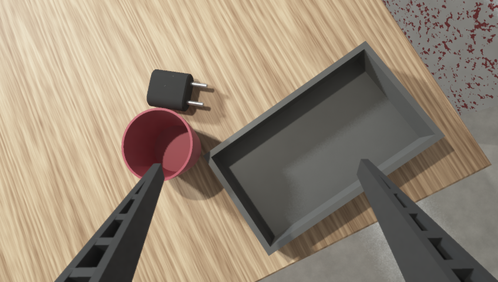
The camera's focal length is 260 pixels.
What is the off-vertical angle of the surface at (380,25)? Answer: 90°
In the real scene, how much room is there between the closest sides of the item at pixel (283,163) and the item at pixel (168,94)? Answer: 1.8 inches
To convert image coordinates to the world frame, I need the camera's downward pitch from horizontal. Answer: 81°
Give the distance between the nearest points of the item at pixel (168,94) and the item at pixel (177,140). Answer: 0.5 inches
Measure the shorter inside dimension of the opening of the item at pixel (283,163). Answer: 3.6 inches
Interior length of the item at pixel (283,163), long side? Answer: 6.4 inches
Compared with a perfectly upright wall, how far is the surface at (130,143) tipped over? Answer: 7°
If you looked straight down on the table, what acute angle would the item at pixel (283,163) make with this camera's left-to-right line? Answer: 35°
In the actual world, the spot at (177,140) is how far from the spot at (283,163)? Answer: 4.2 inches
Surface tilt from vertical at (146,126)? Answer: 9°
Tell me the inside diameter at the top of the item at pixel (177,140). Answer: 2.3 inches
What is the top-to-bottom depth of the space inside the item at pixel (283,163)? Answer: 0.9 inches
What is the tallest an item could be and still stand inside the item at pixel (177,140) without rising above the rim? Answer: 1.7 inches
